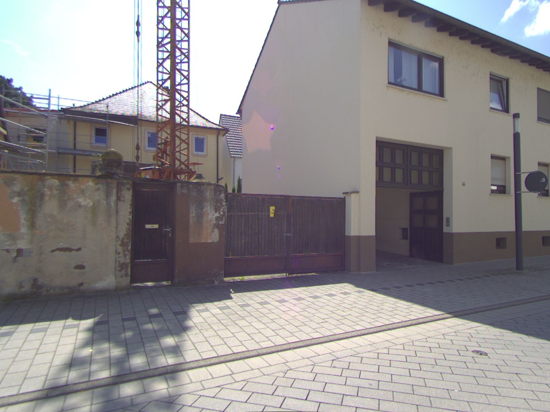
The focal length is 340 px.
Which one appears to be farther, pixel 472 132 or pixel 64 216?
pixel 472 132

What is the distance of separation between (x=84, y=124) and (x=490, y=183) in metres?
22.8

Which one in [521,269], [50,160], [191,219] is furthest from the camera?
[50,160]

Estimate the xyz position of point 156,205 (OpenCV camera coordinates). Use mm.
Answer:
(-2508, -9, 7250)

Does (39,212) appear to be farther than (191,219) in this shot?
No

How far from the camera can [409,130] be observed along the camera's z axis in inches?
394

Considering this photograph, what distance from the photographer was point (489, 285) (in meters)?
7.38

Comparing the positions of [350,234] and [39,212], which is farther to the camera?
[350,234]

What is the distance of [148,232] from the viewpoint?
7.14 meters

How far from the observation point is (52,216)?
20.3 feet

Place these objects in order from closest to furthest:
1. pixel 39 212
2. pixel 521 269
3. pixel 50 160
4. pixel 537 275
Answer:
pixel 39 212 < pixel 537 275 < pixel 521 269 < pixel 50 160

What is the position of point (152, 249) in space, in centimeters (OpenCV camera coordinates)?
(-256, 87, 717)

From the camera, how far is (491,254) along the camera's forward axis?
11706 millimetres

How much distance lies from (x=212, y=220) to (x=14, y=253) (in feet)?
11.3

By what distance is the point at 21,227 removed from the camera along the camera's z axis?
596 cm

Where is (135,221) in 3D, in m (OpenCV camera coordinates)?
(-2.87, 0.31, 7.09)

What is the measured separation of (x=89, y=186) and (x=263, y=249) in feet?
12.8

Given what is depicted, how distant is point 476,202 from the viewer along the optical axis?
11341 millimetres

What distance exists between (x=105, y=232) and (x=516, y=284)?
348 inches

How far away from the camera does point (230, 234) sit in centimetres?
793

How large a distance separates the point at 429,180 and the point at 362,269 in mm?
4042

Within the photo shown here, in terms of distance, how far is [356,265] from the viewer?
29.7 ft

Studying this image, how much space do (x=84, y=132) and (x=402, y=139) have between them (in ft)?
66.1
